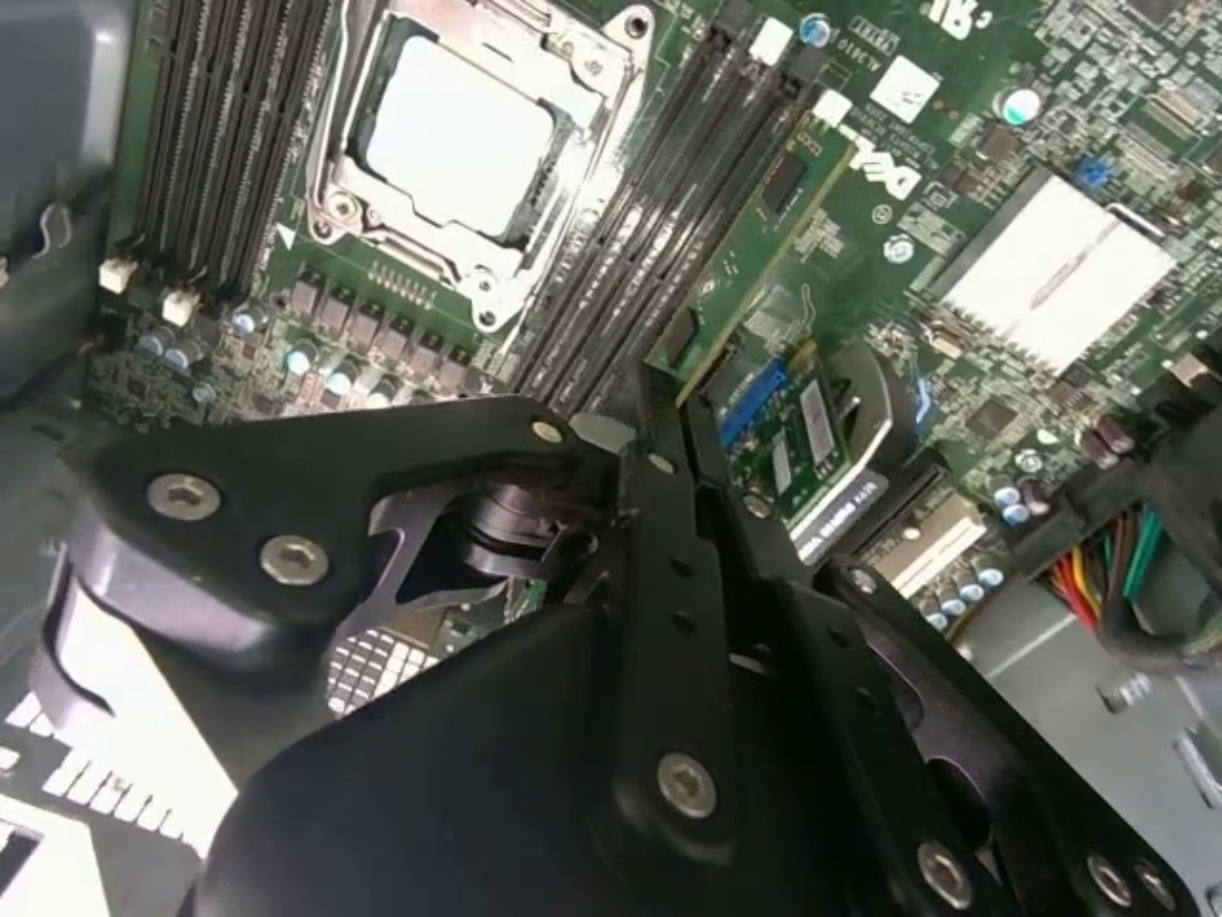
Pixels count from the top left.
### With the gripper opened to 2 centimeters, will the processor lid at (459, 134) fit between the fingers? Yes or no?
no

